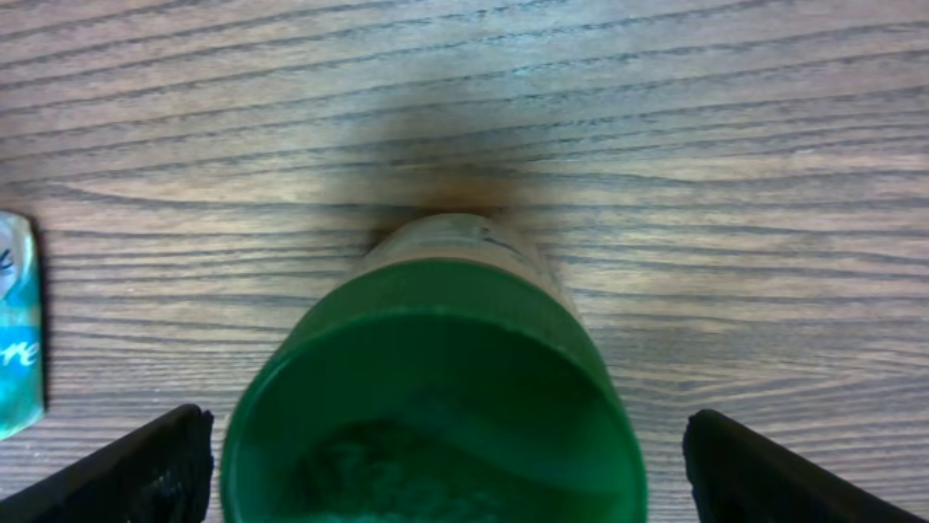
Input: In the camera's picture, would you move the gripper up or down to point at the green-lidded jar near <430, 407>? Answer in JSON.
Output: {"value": "up"}
